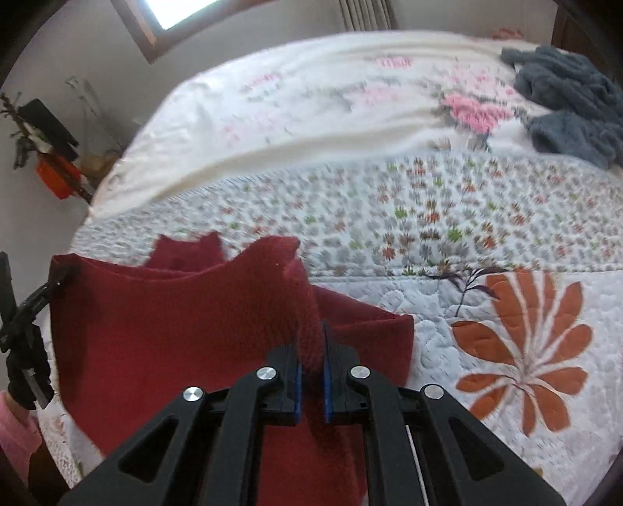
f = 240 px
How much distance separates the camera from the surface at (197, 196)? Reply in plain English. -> Around 13.3 inches.
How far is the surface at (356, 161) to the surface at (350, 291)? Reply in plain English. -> About 6.7 inches.
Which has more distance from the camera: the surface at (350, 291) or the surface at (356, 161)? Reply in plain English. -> The surface at (356, 161) is the more distant one.
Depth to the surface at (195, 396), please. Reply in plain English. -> Around 2.4 inches.
